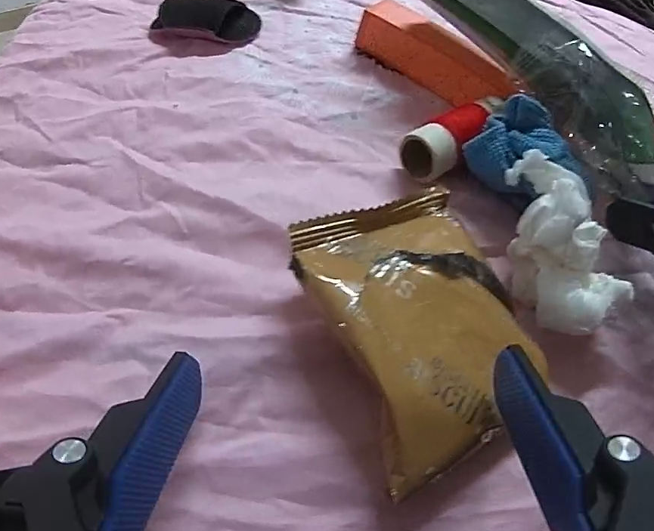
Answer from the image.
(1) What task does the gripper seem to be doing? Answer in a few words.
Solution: Reaching for a shiny packet
(2) Which of the brown packet @ (x=420, y=325) and the spot at pixel (x=291, y=299) is the camera farther from? Tell me briefly.
Solution: Farther: the spot at pixel (x=291, y=299)
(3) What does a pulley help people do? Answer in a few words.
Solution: Lift heavy loads
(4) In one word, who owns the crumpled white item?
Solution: Unknown
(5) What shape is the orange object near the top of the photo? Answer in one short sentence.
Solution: It is a long rectangular block.
(6) Is the spot at pixel (x=500, y=454) located more distant from the camera compared to the spot at pixel (x=210, y=245)? (yes/no)
Solution: No
